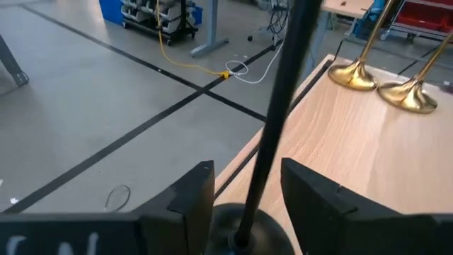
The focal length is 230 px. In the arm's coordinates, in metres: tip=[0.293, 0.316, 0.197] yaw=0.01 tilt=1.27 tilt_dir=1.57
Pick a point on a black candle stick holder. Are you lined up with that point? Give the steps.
Black candle stick holder: pixel (284, 106)
Spot straight below the gripper: (242, 218)
Offset right in the picture ≈ 0.002 m
Offset up in the picture ≈ -0.028 m, ignoring height (the point only appears above the landing spot because of the viewpoint)
Picture right, in the arm's axes = (cos(yaw), sin(yaw)) = (cos(0.01), sin(0.01)) = (1.000, 0.010)
Picture up, in the arm's axes = (-sin(yaw), cos(yaw)) = (-0.010, 1.000)
Move = offset right × picture right + offset up × picture up = 0.002 × (1.000, 0.010) + (-0.028) × (-0.010, 1.000) = (0.002, -0.028) m
Target = tip + move = (0.293, 0.316) + (0.002, -0.028) = (0.295, 0.288) m
Length of the move = √(0.002² + (-0.028)²) = 0.028 m
Lined up (within 0.02 m)? 0.028 ≥ 0.02, so no
